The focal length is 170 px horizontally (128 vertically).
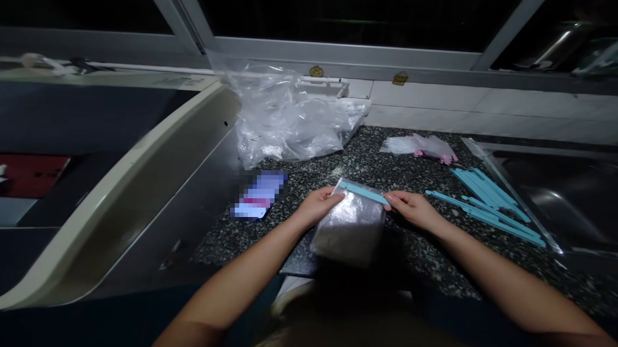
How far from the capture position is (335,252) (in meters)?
0.313

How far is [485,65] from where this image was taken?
1.258ft

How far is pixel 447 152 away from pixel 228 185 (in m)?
0.625

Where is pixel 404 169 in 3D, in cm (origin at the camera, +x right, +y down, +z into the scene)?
(27.2, -1.6, 46.5)

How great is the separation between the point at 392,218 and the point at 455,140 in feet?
1.541

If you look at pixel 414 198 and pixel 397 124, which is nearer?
pixel 414 198

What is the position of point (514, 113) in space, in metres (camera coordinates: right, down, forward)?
(0.644, -0.248, 0.450)

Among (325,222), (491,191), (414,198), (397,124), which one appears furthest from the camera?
(397,124)

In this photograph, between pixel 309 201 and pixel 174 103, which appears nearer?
pixel 309 201

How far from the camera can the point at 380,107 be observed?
54.7 cm

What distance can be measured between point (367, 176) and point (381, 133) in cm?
26.4

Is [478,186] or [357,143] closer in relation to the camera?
[478,186]

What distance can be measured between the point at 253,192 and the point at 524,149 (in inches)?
34.23

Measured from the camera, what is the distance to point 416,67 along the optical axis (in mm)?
409

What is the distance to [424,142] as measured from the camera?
1.525 feet

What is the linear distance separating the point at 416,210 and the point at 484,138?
595 millimetres

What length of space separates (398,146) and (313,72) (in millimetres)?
391

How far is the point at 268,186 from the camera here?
0.439m

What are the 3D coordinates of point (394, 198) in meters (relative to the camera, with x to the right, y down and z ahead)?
(0.155, 0.061, 0.301)

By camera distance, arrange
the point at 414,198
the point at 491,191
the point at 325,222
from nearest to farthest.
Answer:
the point at 414,198
the point at 325,222
the point at 491,191

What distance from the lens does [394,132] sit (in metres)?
0.584

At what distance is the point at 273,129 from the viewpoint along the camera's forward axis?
0.490 meters

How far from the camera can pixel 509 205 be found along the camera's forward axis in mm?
355
